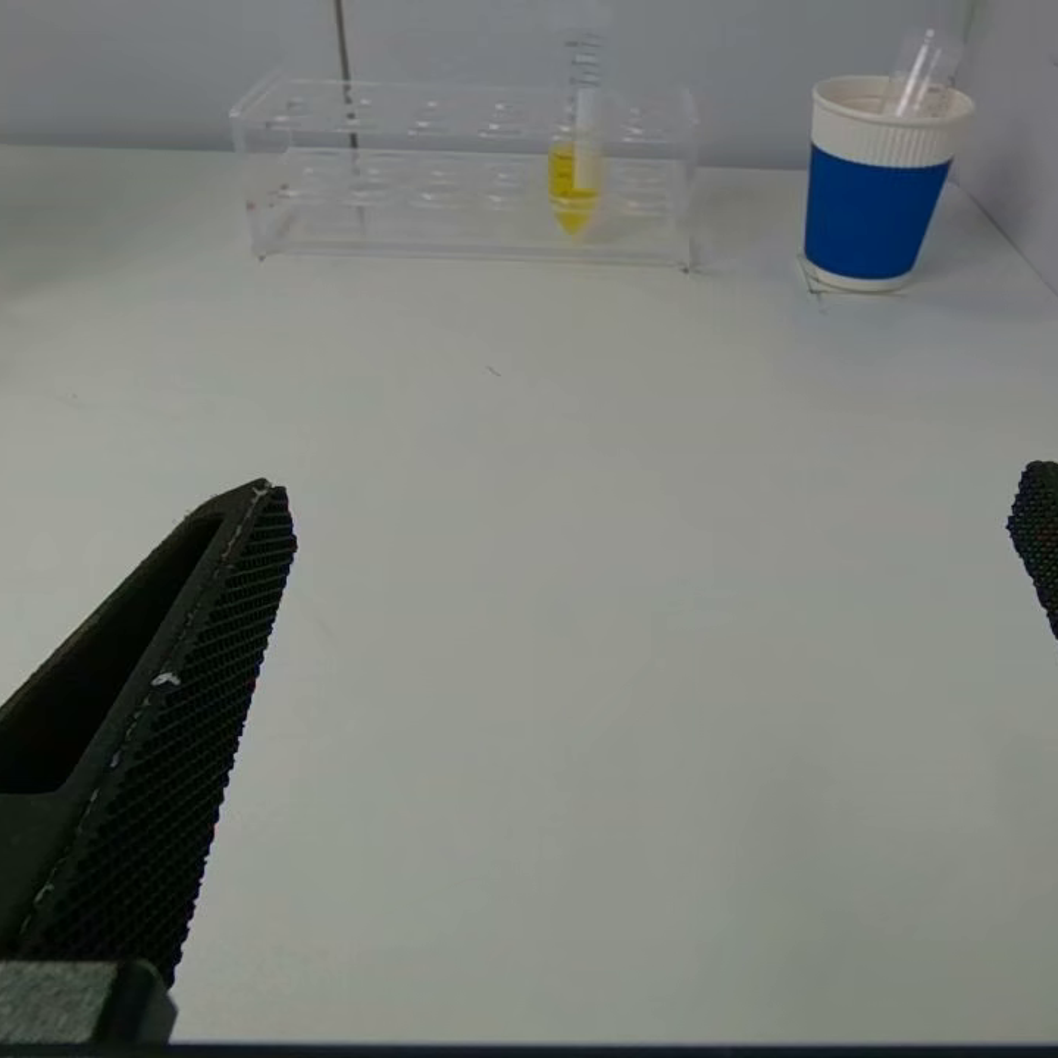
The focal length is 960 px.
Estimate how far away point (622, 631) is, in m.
0.304
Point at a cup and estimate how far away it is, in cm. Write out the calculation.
Location: (882, 152)
Edge pixels: (878, 292), (892, 114)
Size in the image = sqrt((892 - 878)^2 + (292 - 114)^2) = 179 px
Real size ≈ 8.9 cm
Depth = focal length * real size / size in the image = 960 * 8.9 / 179 = 47.7 cm
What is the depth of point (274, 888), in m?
0.232
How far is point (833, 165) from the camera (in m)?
0.466
